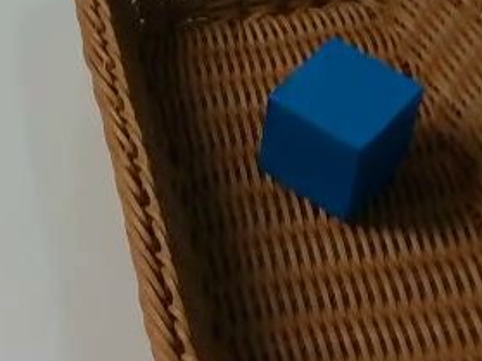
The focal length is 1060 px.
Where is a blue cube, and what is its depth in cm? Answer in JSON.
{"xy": [342, 114], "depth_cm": 45.2}
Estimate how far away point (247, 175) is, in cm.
50.3
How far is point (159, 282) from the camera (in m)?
0.399
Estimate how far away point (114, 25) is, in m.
0.499
